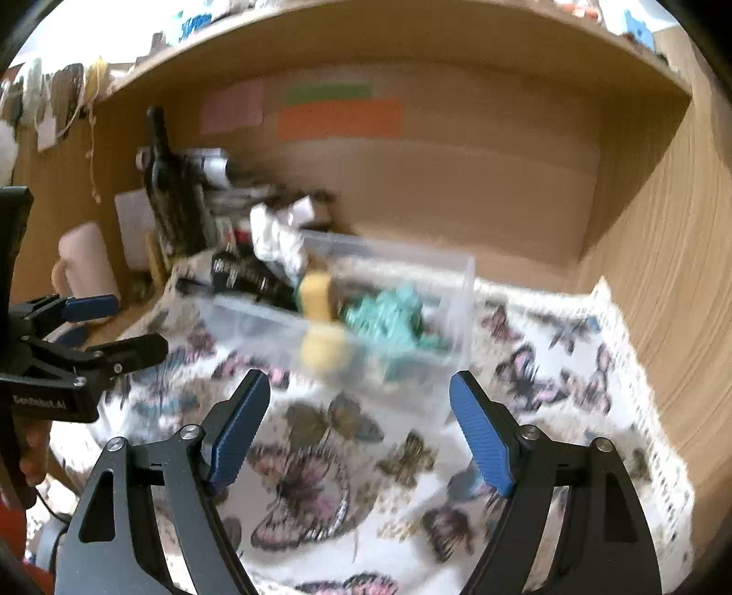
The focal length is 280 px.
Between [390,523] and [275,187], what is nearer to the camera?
[390,523]

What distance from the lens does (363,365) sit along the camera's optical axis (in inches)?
8.05

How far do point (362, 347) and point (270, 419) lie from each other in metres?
0.10

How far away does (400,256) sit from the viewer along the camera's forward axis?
0.32 m

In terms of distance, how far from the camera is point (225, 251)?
0.855 feet

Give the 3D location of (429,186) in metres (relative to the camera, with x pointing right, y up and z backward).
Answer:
(0.107, 0.177, -0.390)

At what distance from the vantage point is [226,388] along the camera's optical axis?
23.2 centimetres

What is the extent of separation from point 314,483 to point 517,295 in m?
0.34

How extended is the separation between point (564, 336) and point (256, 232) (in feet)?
1.19

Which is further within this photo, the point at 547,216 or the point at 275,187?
the point at 275,187

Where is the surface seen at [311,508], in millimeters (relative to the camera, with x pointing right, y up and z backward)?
(-31, -135, -150)

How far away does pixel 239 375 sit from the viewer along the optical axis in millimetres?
246

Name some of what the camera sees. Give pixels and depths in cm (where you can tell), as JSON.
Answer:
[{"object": "pale jug", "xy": [87, 260]}, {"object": "dark bottle", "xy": [169, 182], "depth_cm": 29.7}, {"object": "butterfly-print cloth", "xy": [320, 481], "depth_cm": 16.8}, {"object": "black packet", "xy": [247, 274], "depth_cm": 24.7}, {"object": "clear plastic box", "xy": [256, 330]}]

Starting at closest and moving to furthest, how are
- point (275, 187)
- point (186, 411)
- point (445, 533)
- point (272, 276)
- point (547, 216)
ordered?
1. point (445, 533)
2. point (186, 411)
3. point (272, 276)
4. point (547, 216)
5. point (275, 187)

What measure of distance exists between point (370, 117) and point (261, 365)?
1.202 ft

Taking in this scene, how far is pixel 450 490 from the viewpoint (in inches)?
6.17

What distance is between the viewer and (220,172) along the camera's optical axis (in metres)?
0.33

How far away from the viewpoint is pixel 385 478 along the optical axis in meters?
0.17
